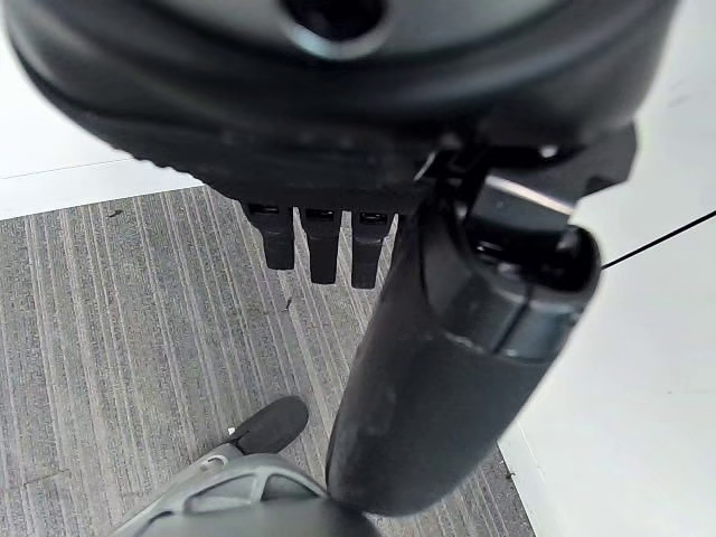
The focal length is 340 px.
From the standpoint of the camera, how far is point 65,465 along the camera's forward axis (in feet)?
1.566

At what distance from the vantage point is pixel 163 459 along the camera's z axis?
51.5 cm

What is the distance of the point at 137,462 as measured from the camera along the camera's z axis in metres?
0.502

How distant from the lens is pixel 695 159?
0.801ft

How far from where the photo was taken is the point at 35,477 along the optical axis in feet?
1.524

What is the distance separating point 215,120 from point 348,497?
3.49 inches

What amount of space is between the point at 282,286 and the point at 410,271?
0.607 metres

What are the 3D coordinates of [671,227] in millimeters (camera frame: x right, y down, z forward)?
(242, -45, 274)

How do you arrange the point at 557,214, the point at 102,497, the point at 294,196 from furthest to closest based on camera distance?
the point at 102,497 → the point at 294,196 → the point at 557,214

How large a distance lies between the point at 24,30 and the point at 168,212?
691 mm

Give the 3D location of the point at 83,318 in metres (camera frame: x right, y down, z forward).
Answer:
(-0.460, 0.056, 0.538)

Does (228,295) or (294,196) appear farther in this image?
(228,295)

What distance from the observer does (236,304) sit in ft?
2.007

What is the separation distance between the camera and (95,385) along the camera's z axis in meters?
0.515

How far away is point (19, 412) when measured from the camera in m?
0.481

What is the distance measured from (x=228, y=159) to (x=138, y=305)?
0.630m

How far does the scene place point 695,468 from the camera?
31.7 centimetres

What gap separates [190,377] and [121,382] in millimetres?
96

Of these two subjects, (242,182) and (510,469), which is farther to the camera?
(510,469)

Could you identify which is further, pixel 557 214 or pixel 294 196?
pixel 294 196

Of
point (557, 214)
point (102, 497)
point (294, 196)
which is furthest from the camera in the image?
point (102, 497)

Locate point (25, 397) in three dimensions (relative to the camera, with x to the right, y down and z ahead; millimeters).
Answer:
(-508, 167, 488)

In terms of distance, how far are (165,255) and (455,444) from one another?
26.37 inches
